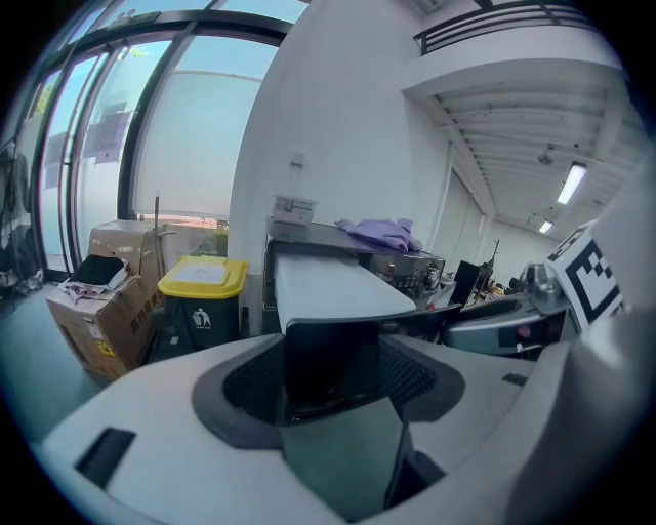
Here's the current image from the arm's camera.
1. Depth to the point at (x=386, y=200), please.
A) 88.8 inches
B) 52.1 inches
B)
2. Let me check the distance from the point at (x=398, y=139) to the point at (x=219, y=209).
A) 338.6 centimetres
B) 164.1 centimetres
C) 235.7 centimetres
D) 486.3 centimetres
B)
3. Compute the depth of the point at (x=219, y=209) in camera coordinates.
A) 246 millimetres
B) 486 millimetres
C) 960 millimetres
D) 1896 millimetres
C)
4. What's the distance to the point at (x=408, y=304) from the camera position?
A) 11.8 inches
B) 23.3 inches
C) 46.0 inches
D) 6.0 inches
D)
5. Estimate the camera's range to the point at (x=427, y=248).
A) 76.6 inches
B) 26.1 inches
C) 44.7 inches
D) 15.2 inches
A)
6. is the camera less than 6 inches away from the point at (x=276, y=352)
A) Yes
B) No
A)
